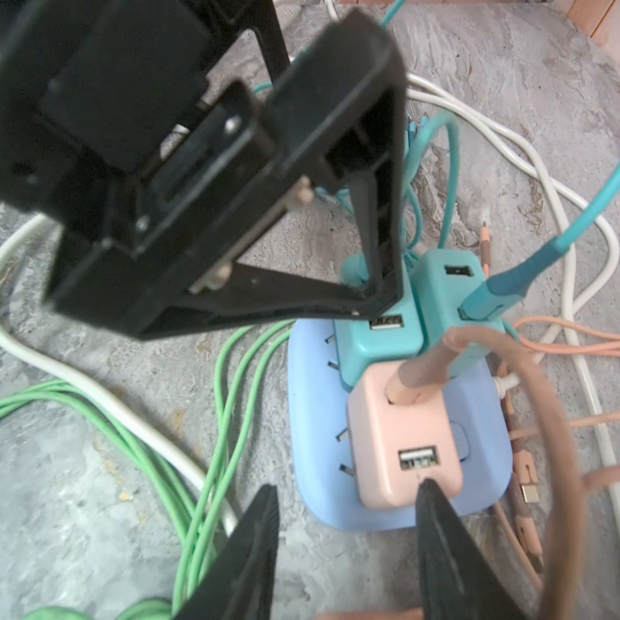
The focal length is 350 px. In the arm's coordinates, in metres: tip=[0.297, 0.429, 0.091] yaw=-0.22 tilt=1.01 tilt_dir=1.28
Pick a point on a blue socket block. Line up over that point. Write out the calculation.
Blue socket block: pixel (446, 276)
Going straight down, the gripper lands at: (326, 506)
Offset right in the image ~ 0.038 m
Offset up in the image ~ 0.065 m
Image right, in the arm's axes = (cos(yaw), sin(yaw)) = (cos(-0.22), sin(-0.22)) = (0.976, -0.218)
Image up, in the arm's axes = (-sin(yaw), cos(yaw)) = (0.218, 0.976)
Move = offset right * image right + offset up * image up = 0.038 * (0.976, -0.218) + 0.065 * (0.218, 0.976) = (0.051, 0.055) m
Target = tip + move = (0.297, 0.429) + (0.051, 0.055) = (0.348, 0.484) m
Distance to move = sqrt(0.051**2 + 0.055**2) = 0.075 m
Lined up already (within 0.02 m)? 0.075 >= 0.02, so no
